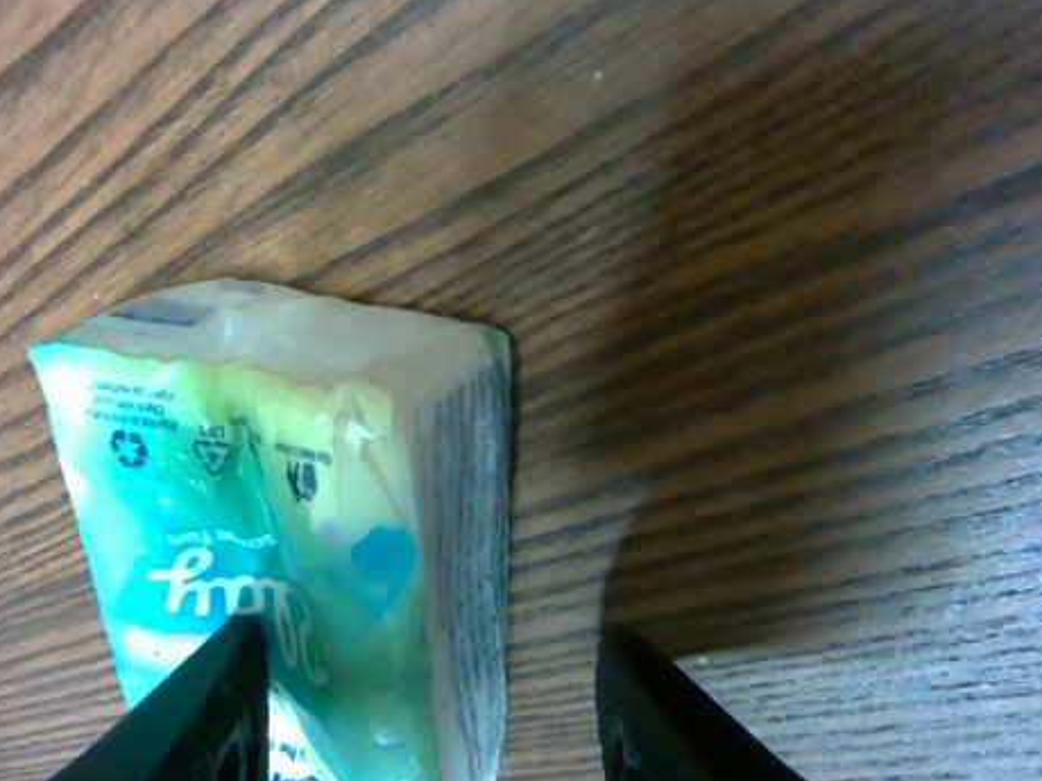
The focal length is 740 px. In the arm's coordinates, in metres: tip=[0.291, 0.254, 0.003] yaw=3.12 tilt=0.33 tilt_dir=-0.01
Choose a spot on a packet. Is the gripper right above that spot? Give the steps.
Packet: at (282, 419)
Where the gripper would land: (451, 665)
Error right in the picture ≈ -0.015 m
Error up in the picture ≈ 0.038 m
Picture right, in the arm's axes = (cos(yaw), sin(yaw)) = (cos(3.12), sin(3.12)) = (-1.000, 0.022)
Picture up, in the arm's axes = (-sin(yaw), cos(yaw)) = (-0.022, -1.000)
Move = error right × picture right + error up × picture up = -0.015 × (-1.000, 0.022) + 0.038 × (-0.022, -1.000) = (0.014, -0.038) m
Goal = tip + move = (0.291, 0.254) + (0.014, -0.038) = (0.305, 0.216) m
Distance to move = √(0.014² + (-0.038)²) = 0.040 m
Lined up (within 0.02 m)? 0.040 ≥ 0.02, so no
